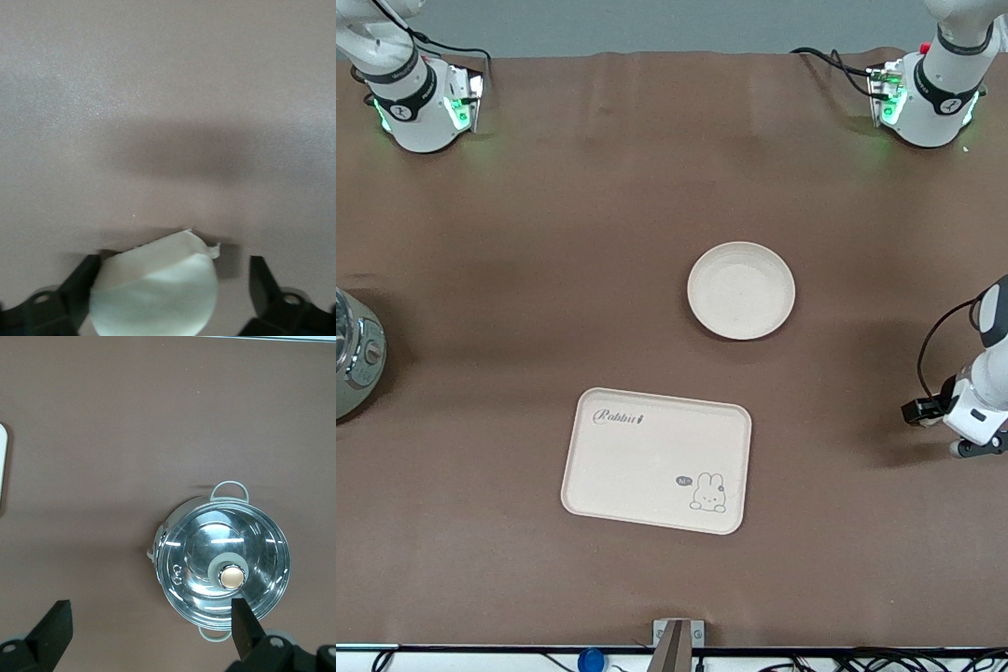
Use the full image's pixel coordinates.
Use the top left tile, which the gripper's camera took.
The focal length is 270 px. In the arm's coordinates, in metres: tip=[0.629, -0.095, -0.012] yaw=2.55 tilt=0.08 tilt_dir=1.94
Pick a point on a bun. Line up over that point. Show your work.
Bun: at (155, 297)
Spot straight below the gripper: (174, 273)
Offset right in the picture ≈ -0.008 m
Offset up in the picture ≈ 0.010 m (as if seen from straight overhead; perspective puts the point's pixel below the landing spot)
Picture right, in the arm's axes = (cos(yaw), sin(yaw)) = (cos(2.55), sin(2.55)) = (-0.830, 0.558)
Picture up, in the arm's axes = (-sin(yaw), cos(yaw)) = (-0.558, -0.830)
Move = offset right × picture right + offset up × picture up = -0.008 × (-0.830, 0.558) + 0.010 × (-0.558, -0.830) = (0.001, -0.013) m
Goal = tip + move = (0.629, -0.095) + (0.001, -0.013) = (0.630, -0.108) m
Length of the move = √(0.001² + (-0.013)²) = 0.013 m
Lined up to begin with (within 0.02 m)? 0.013 < 0.02, so yes
